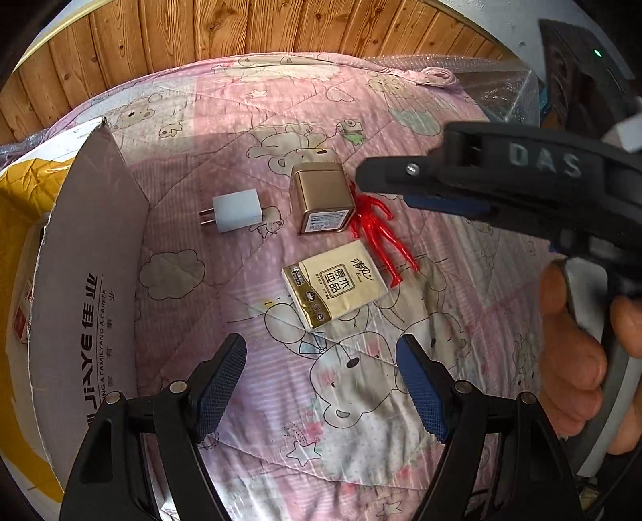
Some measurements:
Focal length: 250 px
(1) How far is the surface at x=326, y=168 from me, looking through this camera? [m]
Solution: 0.204m.
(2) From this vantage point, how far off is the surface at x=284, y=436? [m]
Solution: 0.168m.
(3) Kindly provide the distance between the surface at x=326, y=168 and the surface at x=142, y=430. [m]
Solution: 0.220m.
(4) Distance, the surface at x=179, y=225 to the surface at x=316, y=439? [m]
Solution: 0.228m.
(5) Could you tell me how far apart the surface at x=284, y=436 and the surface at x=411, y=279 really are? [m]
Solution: 0.188m.
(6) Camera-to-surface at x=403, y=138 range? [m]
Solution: 0.315m.
